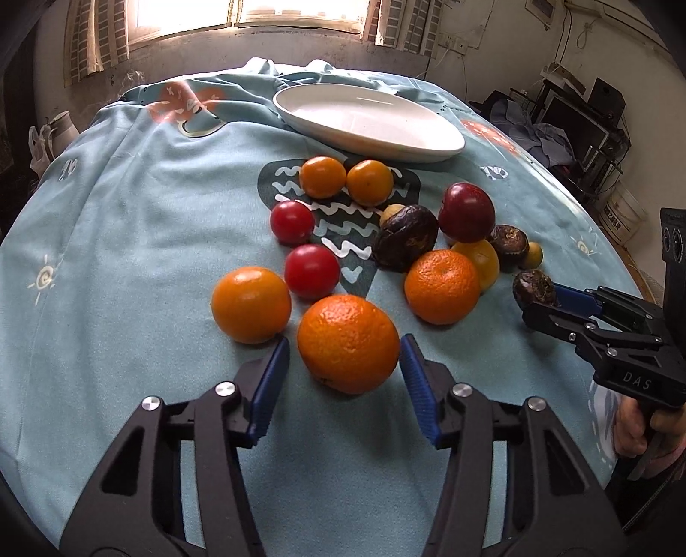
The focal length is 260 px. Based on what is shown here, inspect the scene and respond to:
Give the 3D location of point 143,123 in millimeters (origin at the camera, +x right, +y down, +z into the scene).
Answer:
(-260, -194, 227)

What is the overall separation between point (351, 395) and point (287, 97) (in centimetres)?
35.7

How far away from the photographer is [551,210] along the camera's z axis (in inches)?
10.71

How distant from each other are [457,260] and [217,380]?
0.460 feet

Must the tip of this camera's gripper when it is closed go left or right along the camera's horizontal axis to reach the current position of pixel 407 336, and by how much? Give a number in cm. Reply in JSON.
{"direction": "right", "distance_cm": 2.8}

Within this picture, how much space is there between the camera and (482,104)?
101.2cm

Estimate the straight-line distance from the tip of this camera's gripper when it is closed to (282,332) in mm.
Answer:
32

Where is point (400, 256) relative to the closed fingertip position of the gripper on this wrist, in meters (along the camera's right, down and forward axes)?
(0.035, -0.044, 0.025)

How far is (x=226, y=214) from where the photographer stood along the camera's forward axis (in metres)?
0.18

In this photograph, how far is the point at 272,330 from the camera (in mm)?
116

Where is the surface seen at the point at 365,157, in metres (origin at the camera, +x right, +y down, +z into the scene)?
(0.021, -0.111, 0.240)

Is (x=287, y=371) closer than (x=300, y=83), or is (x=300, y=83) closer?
(x=287, y=371)

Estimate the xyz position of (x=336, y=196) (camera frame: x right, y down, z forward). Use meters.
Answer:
(-0.005, -0.064, 0.216)

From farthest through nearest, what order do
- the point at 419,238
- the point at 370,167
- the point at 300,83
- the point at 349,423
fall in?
the point at 300,83 → the point at 370,167 → the point at 419,238 → the point at 349,423

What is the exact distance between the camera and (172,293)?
0.432ft

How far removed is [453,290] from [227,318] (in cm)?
11.1

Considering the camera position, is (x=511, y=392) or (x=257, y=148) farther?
(x=257, y=148)

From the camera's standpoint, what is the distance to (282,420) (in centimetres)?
10.4

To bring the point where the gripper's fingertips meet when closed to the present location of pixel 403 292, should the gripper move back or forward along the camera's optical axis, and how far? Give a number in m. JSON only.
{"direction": "forward", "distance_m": 0.031}

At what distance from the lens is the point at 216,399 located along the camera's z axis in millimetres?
67

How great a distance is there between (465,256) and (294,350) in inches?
4.68

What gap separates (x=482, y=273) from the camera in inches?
6.08

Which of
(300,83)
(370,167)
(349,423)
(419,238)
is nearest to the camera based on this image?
(349,423)

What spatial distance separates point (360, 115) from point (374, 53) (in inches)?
36.55

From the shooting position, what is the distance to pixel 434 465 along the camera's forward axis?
9.6cm

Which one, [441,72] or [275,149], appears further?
[441,72]

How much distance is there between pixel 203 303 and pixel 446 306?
13.3cm
